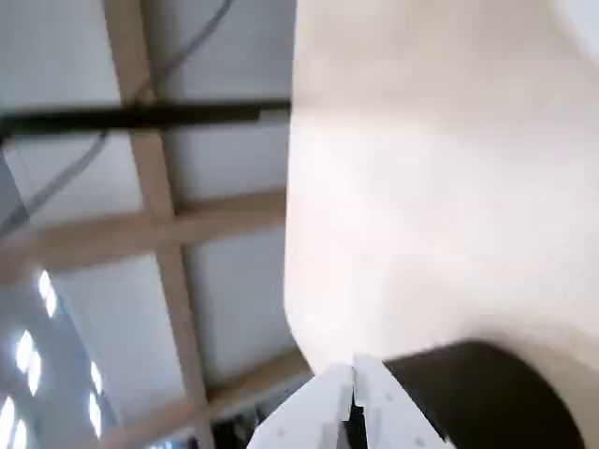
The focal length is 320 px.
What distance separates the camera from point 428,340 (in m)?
0.247

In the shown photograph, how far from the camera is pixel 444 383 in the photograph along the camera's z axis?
171 mm
